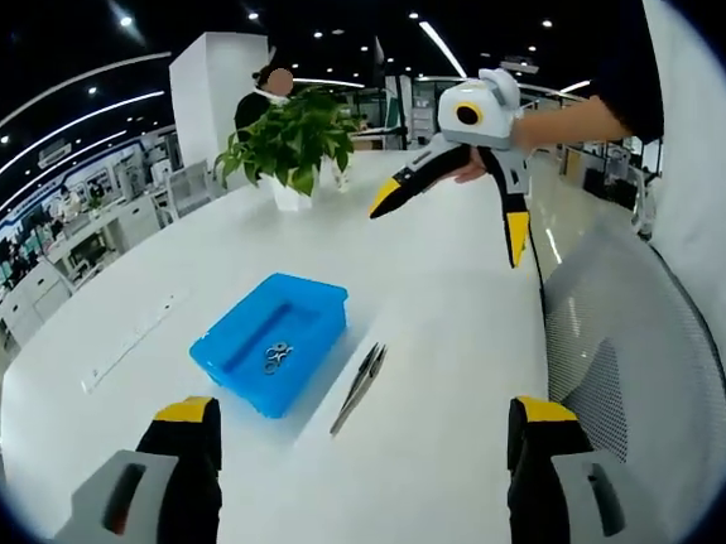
Question: Who's closer to the camera, point (155, 343) or point (232, 441)?
[a] point (232, 441) [b] point (155, 343)
Answer: a

Question: Point (570, 168) and point (153, 297): which is further from the camera?
[a] point (153, 297) [b] point (570, 168)
Answer: b

Question: Let me know the depth of point (485, 160).
[a] 10.1 inches [b] 7.0 inches [c] 4.8 inches
Answer: a

Question: depth from camera for point (167, 224)
[a] 84.6 inches [b] 38.9 inches
Answer: a

Question: How far away from the viewer does point (385, 371) sit?
[a] 2.5 inches [b] 10.7 inches [c] 22.2 inches [d] 5.1 inches
Answer: b

